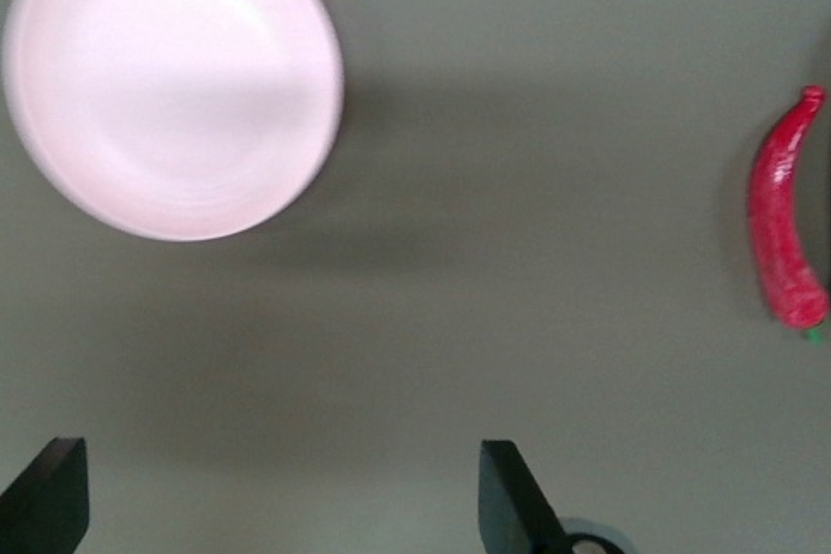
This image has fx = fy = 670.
To come in line with the stationary gripper, must the pink plate @ (172, 72) move to the left?
1. Yes
2. No
-> 2
Going by the image alone, is the pink plate @ (172, 72) on the right or the left of the chili @ (785, 235)?
1. right
2. left
-> 2
Taking the chili @ (785, 235) as the starting point, is the pink plate @ (172, 72) up or down in the frame?
1. up
2. down
-> 1
